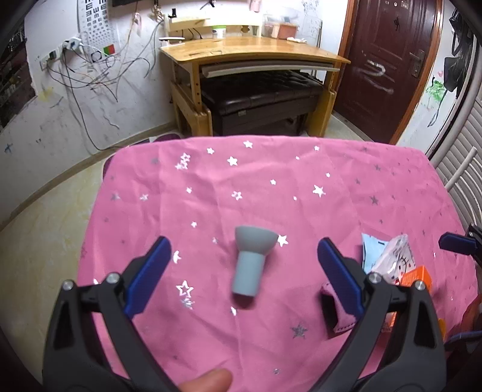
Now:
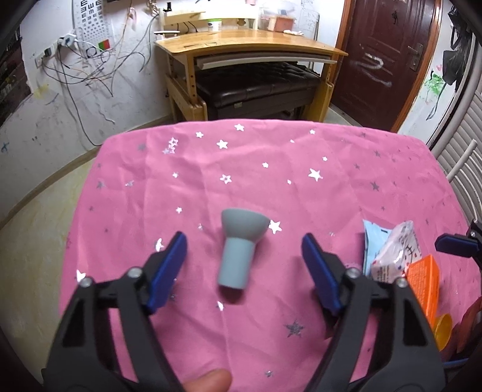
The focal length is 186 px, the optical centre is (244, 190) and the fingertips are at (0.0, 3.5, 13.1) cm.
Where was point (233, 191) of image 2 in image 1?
[243, 207]
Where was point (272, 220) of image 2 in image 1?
[279, 235]
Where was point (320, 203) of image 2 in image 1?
[323, 218]
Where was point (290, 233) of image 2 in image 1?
[295, 246]
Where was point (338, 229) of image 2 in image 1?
[339, 242]
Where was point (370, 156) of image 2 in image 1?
[370, 171]
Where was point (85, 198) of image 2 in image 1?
[99, 209]
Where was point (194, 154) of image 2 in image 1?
[205, 170]
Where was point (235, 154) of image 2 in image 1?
[245, 171]
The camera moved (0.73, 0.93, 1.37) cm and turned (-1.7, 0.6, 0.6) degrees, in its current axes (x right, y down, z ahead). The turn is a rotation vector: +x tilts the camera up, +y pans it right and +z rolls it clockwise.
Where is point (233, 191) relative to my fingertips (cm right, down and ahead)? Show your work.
In image 1: (243, 207)
Lens distortion: small
Corrected for the turn = (243, 207) rotated by (1.7, -0.6, -0.6) degrees = (241, 201)
Parallax in y = 201 − 191 = 10 px
Pixels from centre = 201 − 190 = 11 px
Depth = (focal length × move down − pixels from centre × move ahead) / parallax = (186 × 0.93 − 11 × 1.37) / 10 = (172.98 − 15.07) / 10 = 157.91 / 10 = 15.8 cm
Right of the camera = (x − centre x) × depth / focal length = (233 − 244) × 15.8 / 186 = -0.9 cm
Down from the camera = (y − centre y) × depth / focal length = (191 − 190) × 15.8 / 186 = 0.1 cm
From the fingertips = (right, down, depth) − fingertips = (-0.9, 0.1, 15.8) − (0.0, 3.5, 13.1) = (-0.9, -3.4, 2.7) cm
Would the fingertips close on that exact spot? no
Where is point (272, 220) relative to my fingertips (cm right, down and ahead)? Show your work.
In image 1: (279, 235)
Lens distortion: small
Corrected for the turn = (279, 235) rotated by (1.7, -0.6, -0.6) degrees = (277, 229)
Parallax in y = 229 − 220 = 9 px, too small to triangulate
Depth ≈ 14.2 cm
Right of the camera = (x − centre x) × depth / focal length = (272 − 244) × 14.2 / 186 = 2.1 cm
Down from the camera = (y − centre y) × depth / focal length = (220 − 190) × 14.2 / 186 = 2.3 cm
From the fingertips = (right, down, depth) − fingertips = (2.1, 2.3, 14.2) − (0.0, 3.5, 13.1) = (2.1, -1.2, 1.1) cm
Would the fingertips close on that exact spot? maybe
